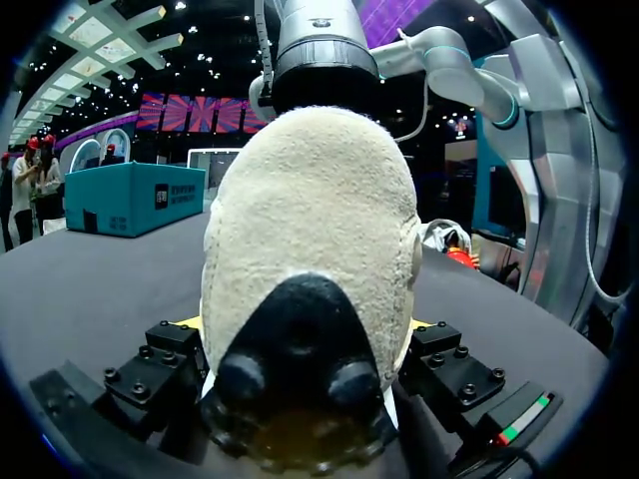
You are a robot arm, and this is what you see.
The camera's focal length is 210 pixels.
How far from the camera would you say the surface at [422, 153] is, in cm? 434.1 centimetres.
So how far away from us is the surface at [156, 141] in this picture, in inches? 149.7 inches.
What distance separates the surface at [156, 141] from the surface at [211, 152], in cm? 159.7 centimetres.
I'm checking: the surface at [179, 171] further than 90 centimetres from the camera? No.
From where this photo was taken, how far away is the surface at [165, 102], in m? 3.495 metres.
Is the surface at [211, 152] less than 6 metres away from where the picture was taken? Yes.
